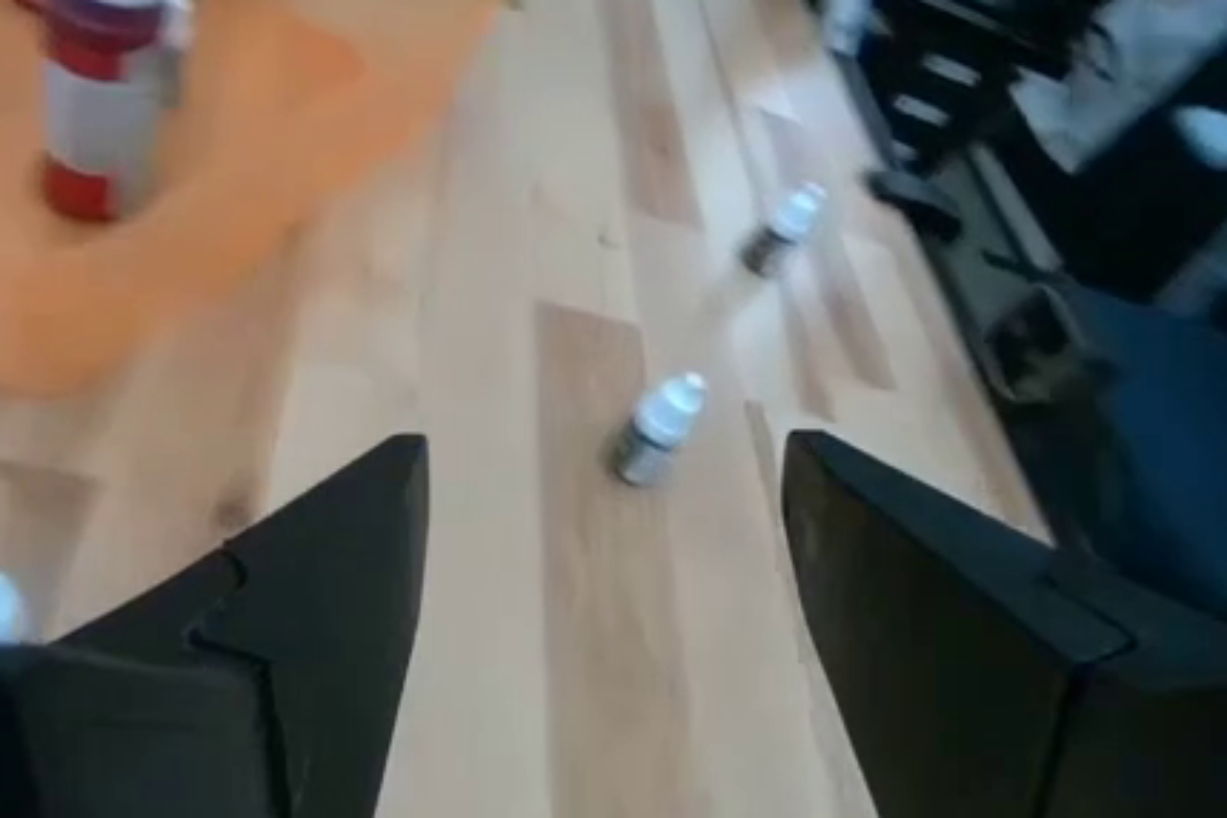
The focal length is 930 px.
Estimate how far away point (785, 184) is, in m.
0.51
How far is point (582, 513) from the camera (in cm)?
31.2
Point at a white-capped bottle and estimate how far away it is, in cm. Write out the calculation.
Pixel: (787, 227)
Edge pixels: (750, 269), (820, 190)
Size in pixels = √((820 − 750)² + (269 − 190)²) = 106 px
Actual size ≈ 4.9 cm
Distance = focal length × actual size / size in pixels = 930 × 4.9 / 106 = 43.0 cm
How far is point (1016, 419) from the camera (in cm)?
43.3
